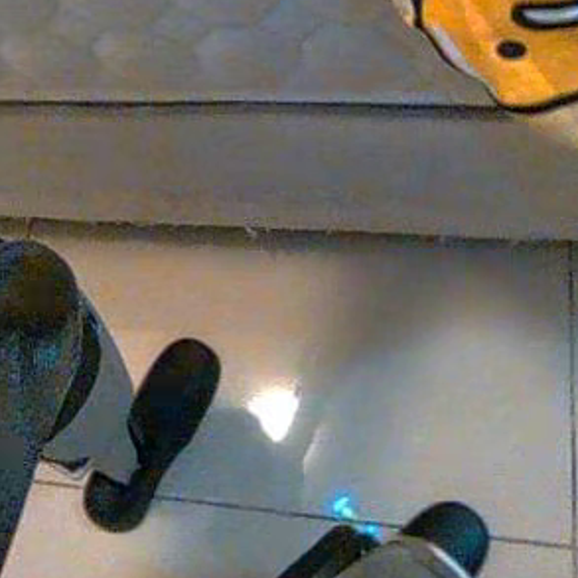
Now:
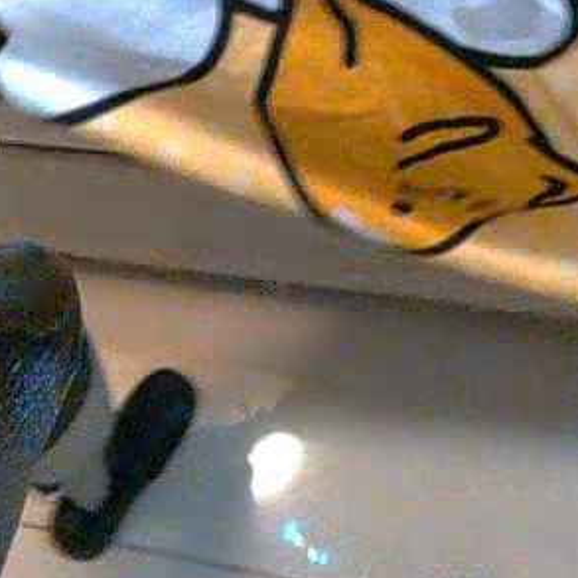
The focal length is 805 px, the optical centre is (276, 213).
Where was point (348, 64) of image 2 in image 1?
moved
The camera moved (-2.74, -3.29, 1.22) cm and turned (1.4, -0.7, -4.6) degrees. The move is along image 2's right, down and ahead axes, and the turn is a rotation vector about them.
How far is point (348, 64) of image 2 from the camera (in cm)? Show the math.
In image 1: it moved, so can't triangulate
Depth ≈ 28.2 cm
